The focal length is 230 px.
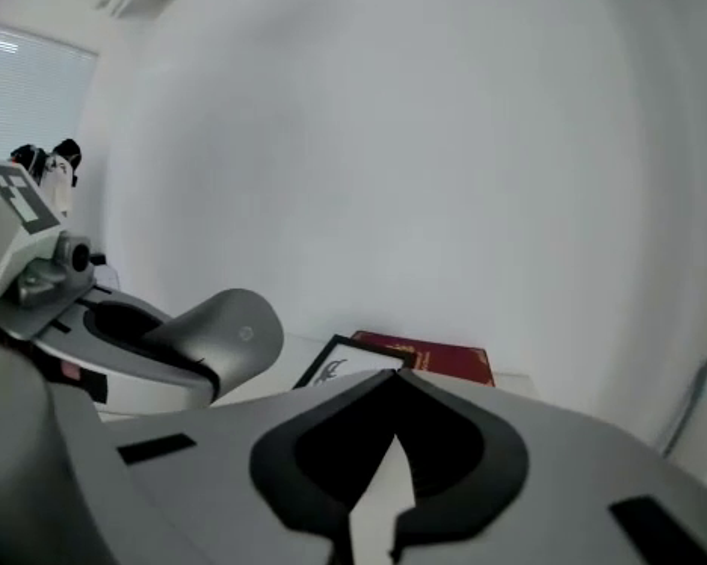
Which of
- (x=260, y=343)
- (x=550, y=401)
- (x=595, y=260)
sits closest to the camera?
(x=260, y=343)

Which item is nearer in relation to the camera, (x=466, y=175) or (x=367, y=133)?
(x=466, y=175)

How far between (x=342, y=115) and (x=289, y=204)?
9.13 inches

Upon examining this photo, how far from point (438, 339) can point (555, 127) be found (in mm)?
473

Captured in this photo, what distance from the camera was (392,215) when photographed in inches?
16.56

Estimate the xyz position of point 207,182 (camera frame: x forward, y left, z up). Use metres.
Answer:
(0.628, 0.462, 0.295)

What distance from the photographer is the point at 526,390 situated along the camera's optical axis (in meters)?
0.319

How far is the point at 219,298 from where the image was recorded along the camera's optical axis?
140 millimetres

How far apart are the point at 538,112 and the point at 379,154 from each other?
32.2 centimetres

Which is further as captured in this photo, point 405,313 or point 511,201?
point 405,313

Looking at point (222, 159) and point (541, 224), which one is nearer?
point (541, 224)

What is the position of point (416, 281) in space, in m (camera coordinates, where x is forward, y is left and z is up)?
(0.427, -0.120, 0.001)

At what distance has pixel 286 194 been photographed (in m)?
0.512

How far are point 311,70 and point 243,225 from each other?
1.408ft

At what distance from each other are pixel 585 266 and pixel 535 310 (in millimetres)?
128

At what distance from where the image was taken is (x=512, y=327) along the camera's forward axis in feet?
1.192

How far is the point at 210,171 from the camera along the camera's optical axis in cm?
61.6

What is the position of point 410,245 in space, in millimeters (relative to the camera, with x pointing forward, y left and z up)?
(418, -107, 70)

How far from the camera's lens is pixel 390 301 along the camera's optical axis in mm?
457

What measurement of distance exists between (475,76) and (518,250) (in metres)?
0.353

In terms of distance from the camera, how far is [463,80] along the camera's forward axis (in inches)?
11.92

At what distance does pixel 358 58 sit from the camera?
1.223 feet

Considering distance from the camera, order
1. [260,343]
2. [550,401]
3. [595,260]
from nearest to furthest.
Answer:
1. [260,343]
2. [595,260]
3. [550,401]
